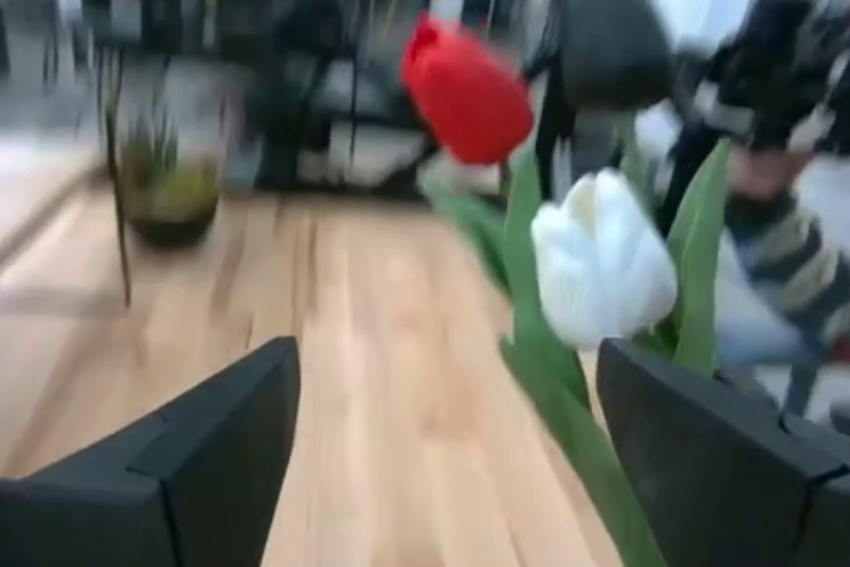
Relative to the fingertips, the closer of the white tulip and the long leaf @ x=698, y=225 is the white tulip.
